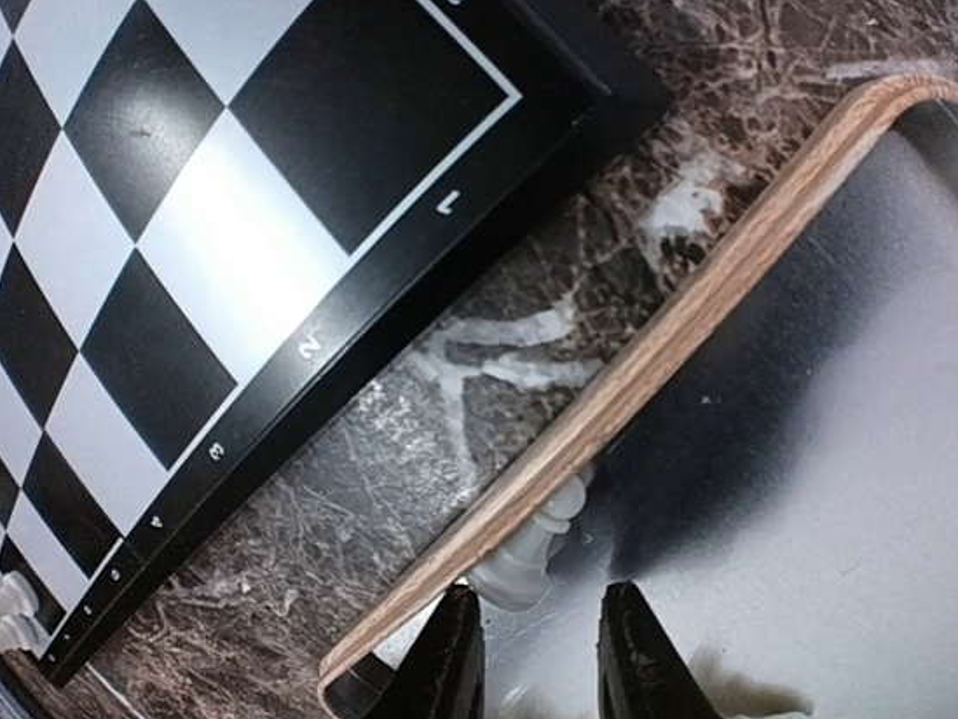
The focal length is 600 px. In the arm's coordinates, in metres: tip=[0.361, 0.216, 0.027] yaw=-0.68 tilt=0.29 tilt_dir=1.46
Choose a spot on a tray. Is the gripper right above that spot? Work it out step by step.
Tray: at (852, 496)
Going straight down, the gripper lands at: (544, 596)
Gap right in the image ≈ 0.054 m
Gap up in the image ≈ 0.018 m
Image right, in the arm's axes = (cos(yaw), sin(yaw)) = (cos(-0.68), sin(-0.68)) = (0.778, -0.629)
Image up, in the arm's axes = (-sin(yaw), cos(yaw)) = (0.629, 0.778)
Move = gap right * image right + gap up * image up = 0.054 * (0.778, -0.629) + 0.018 * (0.629, 0.778) = (0.053, -0.020) m
Target = tip + move = (0.361, 0.216) + (0.053, -0.020) = (0.414, 0.196) m
Distance to move = sqrt(0.053^2 + (-0.020)^2) = 0.057 m
Lined up (within 0.02 m)? 0.057 >= 0.02, so no
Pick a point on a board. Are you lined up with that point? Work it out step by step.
Board: at (288, 105)
Going straight down, the gripper lands at: (544, 596)
Gap right in the image ≈ -0.035 m
Gap up in the image ≈ 0.083 m
Image right, in the arm's axes = (cos(yaw), sin(yaw)) = (cos(-0.68), sin(-0.68)) = (0.778, -0.629)
Image up, in the arm's axes = (-sin(yaw), cos(yaw)) = (0.629, 0.778)
Move = gap right * image right + gap up * image up = -0.035 * (0.778, -0.629) + 0.083 * (0.629, 0.778) = (0.025, 0.087) m
Target = tip + move = (0.361, 0.216) + (0.025, 0.087) = (0.386, 0.303) m
Distance to move = sqrt(0.025^2 + 0.087^2) = 0.091 m
Lined up (within 0.02 m)? 0.091 >= 0.02, so no
